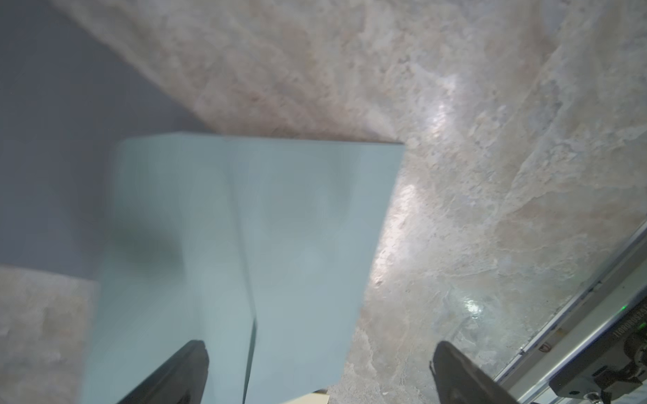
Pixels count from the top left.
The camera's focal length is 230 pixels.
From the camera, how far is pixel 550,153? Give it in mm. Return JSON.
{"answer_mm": 140}

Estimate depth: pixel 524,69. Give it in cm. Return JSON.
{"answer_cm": 12.1}

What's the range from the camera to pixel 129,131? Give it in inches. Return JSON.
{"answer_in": 4.8}

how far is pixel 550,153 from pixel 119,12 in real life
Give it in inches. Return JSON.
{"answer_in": 8.9}

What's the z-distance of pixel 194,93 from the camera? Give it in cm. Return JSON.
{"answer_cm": 11.7}

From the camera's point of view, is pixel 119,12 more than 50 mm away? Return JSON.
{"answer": true}

